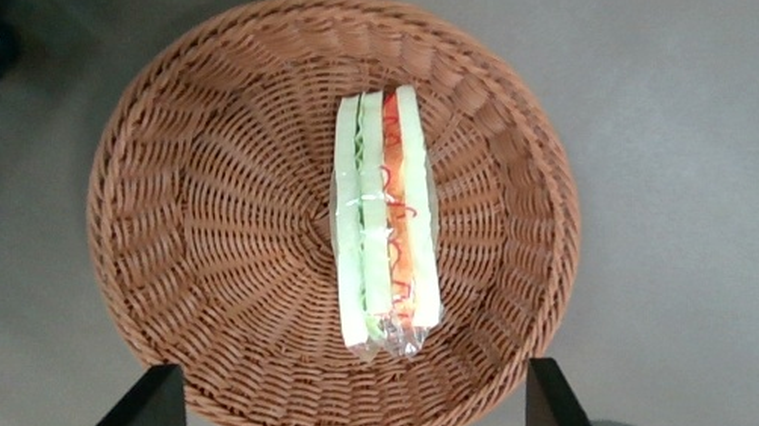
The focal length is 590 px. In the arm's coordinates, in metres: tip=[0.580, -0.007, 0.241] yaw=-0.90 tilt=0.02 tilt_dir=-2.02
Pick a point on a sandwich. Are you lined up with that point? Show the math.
Sandwich: at (384, 225)
Spot straight below the gripper: (410, 207)
Gap right in the image ≈ -0.014 m
Gap up in the image ≈ -0.008 m
Image right, in the arm's axes = (cos(yaw), sin(yaw)) = (cos(-0.90), sin(-0.90)) = (0.622, -0.783)
Image up, in the arm's axes = (-sin(yaw), cos(yaw)) = (0.783, 0.622)
Move = gap right × image right + gap up × image up = -0.014 × (0.622, -0.783) + (-0.008) × (0.783, 0.622) = (-0.015, 0.006) m
Target = tip + move = (0.580, -0.007) + (-0.015, 0.006) = (0.565, -0.001) m
Length of the move = √((-0.015)² + 0.006²) = 0.016 m
Lined up (within 0.02 m)? 0.016 < 0.02, so yes
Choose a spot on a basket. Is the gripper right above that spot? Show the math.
Basket: at (191, 240)
Spot straight below the gripper: (410, 207)
Gap right in the image ≈ -0.143 m
Gap up in the image ≈ -0.031 m
Image right, in the arm's axes = (cos(yaw), sin(yaw)) = (cos(-0.90), sin(-0.90)) = (0.622, -0.783)
Image up, in the arm's axes = (-sin(yaw), cos(yaw)) = (0.783, 0.622)
Move = gap right × image right + gap up × image up = -0.143 × (0.622, -0.783) + (-0.031) × (0.783, 0.622) = (-0.113, 0.093) m
Target = tip + move = (0.580, -0.007) + (-0.113, 0.093) = (0.467, 0.086) m
Length of the move = √((-0.113)² + 0.093²) = 0.146 m
Lined up (within 0.02 m)? 0.146 ≥ 0.02, so no
